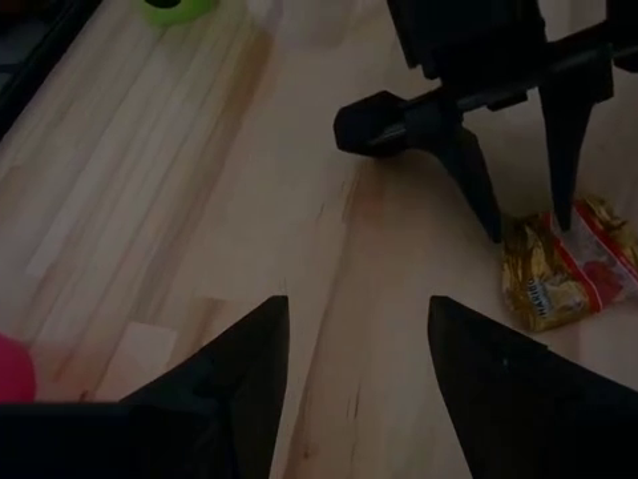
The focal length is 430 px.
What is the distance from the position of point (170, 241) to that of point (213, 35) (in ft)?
0.81

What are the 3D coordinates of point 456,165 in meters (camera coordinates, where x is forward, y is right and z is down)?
(0.236, 0.076, -0.041)

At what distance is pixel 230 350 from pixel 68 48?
0.57 metres

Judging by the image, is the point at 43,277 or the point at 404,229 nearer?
the point at 404,229

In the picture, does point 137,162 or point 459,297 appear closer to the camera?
point 459,297

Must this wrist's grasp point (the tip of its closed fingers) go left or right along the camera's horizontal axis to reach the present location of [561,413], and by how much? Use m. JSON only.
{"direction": "right", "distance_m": 0.021}

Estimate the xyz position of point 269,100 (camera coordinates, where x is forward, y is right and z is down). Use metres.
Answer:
(0.378, -0.044, -0.121)

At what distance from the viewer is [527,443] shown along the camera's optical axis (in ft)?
0.21

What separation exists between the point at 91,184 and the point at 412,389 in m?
0.32

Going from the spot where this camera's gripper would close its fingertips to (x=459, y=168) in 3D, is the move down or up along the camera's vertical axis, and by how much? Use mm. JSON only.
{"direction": "up", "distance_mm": 59}

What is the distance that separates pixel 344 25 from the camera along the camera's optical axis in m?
0.40

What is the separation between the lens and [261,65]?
0.41 meters

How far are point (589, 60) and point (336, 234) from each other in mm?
169

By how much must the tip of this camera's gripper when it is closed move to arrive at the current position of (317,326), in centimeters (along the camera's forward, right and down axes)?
(15.5, -1.2, 3.3)

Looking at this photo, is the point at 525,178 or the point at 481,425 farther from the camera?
the point at 525,178

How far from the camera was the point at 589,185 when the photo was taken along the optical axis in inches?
10.47

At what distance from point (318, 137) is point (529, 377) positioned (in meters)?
0.30

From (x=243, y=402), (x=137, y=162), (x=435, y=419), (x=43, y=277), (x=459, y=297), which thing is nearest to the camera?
(x=243, y=402)

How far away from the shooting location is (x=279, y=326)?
88mm

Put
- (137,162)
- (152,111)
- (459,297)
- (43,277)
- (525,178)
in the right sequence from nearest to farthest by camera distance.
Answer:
(459,297), (525,178), (43,277), (137,162), (152,111)

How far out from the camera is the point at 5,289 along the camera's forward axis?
0.34 metres

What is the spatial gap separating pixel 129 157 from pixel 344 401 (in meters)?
0.29

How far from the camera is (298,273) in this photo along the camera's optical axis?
28.6 cm

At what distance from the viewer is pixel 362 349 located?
25.1cm

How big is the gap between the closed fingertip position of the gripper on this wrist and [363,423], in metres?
0.14

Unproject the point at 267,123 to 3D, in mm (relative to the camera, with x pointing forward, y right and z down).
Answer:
(363, -43, -98)

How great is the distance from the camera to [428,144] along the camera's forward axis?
239 millimetres
